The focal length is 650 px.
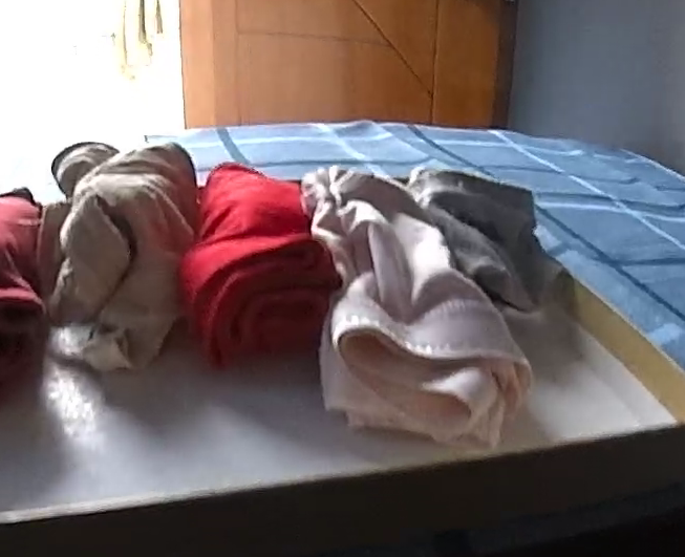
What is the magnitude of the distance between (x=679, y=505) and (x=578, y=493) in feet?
0.167

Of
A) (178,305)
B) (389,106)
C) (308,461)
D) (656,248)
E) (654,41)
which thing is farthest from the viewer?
(389,106)

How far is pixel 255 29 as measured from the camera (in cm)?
141.2

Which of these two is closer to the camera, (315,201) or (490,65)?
(315,201)

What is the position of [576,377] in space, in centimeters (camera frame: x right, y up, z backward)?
(10.4, -3.8, -27.0)

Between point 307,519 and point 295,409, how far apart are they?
0.220ft

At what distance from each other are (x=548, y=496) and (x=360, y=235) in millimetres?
131

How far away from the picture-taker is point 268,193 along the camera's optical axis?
12.04 inches

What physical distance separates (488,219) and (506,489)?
6.95 inches

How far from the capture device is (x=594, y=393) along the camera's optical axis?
10.22 inches

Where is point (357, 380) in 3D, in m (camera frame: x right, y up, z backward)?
(0.005, -0.035, -0.219)

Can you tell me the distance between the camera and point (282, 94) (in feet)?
4.630

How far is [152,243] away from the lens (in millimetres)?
261

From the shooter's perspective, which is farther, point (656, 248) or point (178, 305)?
point (656, 248)

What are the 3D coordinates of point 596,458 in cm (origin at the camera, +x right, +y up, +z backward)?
(8.3, -5.3, -19.1)

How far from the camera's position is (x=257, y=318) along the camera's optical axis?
9.61 inches

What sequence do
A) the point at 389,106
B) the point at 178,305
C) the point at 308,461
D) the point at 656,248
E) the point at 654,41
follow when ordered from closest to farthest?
the point at 308,461 → the point at 178,305 → the point at 656,248 → the point at 654,41 → the point at 389,106

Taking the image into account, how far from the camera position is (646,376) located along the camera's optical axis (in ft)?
0.854

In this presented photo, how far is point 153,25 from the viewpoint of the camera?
2708 mm

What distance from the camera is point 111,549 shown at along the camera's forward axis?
0.484 feet

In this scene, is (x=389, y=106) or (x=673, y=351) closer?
(x=673, y=351)

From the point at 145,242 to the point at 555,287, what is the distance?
203mm

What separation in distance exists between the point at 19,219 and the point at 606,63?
0.875 m
